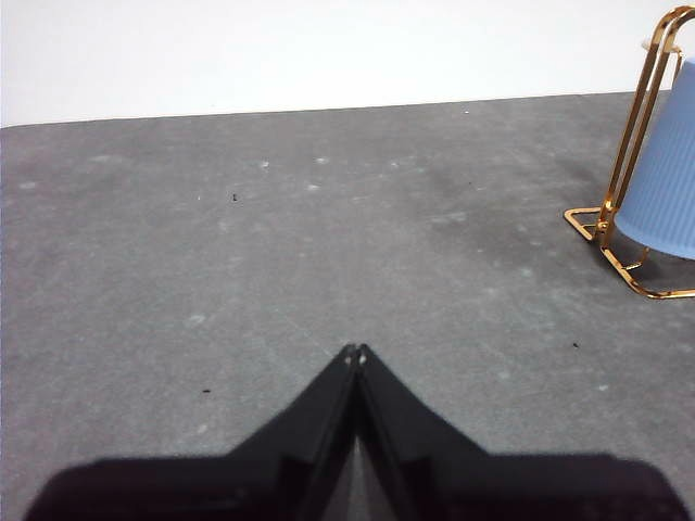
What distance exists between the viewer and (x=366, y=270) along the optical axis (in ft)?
1.222

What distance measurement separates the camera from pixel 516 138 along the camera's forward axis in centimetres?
59.6

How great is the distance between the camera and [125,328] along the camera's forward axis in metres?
0.321

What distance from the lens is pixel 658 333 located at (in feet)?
1.024

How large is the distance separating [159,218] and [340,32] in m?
0.379

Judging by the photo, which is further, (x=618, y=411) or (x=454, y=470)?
(x=618, y=411)

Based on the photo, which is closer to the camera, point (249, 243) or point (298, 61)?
point (249, 243)

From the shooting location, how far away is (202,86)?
0.667m

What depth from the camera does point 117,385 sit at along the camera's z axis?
0.922 feet

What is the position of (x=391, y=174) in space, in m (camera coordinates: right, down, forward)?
(0.038, -0.091, 0.516)

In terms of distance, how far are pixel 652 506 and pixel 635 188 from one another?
31.9 cm

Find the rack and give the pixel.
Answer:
(621, 164)

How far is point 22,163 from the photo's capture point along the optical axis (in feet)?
1.808

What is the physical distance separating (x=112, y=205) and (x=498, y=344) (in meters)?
0.367

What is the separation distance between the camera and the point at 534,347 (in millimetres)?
303

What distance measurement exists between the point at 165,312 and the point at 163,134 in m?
0.370

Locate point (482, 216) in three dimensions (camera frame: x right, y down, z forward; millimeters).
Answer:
(113, -40, 440)

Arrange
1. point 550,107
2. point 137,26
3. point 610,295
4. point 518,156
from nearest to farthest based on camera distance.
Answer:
point 610,295 → point 518,156 → point 137,26 → point 550,107
